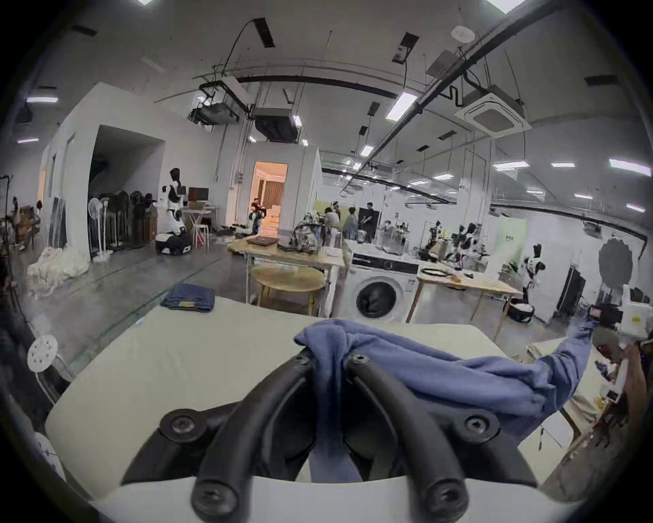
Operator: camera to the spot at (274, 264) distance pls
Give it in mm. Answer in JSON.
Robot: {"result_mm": 2090}
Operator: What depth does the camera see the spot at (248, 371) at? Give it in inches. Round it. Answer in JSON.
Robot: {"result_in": 22}
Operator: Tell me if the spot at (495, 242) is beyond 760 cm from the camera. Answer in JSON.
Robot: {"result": false}
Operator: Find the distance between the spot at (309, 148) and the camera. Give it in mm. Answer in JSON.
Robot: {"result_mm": 5596}
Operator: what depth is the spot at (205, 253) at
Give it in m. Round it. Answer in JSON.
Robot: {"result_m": 3.26}
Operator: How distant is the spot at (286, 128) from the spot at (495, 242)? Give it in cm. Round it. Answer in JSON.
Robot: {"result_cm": 661}
